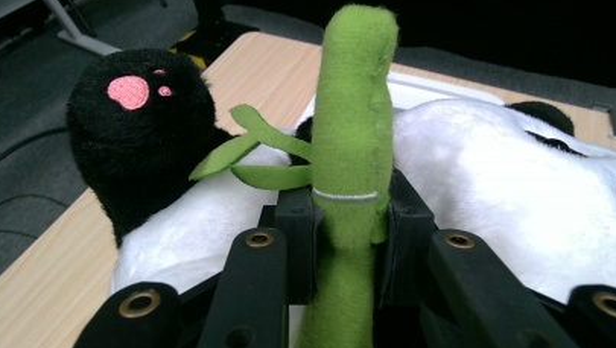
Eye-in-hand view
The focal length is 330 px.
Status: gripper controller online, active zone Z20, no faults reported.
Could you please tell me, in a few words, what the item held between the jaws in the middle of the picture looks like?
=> A plush bamboo stalk
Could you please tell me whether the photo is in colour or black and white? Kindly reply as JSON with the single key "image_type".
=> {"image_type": "colour"}
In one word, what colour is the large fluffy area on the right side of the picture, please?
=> White
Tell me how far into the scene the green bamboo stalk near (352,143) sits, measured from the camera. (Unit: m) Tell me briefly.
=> Somewhere near 0.08 meters.
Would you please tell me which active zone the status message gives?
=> Zone Z20
